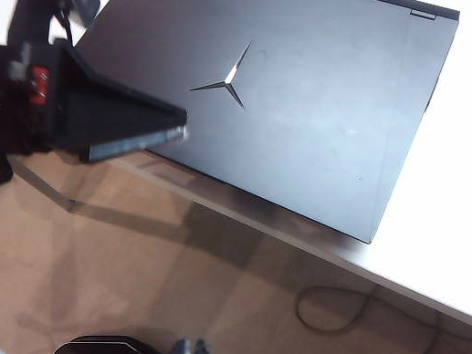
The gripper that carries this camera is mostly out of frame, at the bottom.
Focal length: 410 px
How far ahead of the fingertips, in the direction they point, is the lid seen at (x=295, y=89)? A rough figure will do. 0.33 metres
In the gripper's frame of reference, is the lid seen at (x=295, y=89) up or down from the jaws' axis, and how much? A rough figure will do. 0.05 metres down
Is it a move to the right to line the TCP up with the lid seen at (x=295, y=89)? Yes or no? Yes
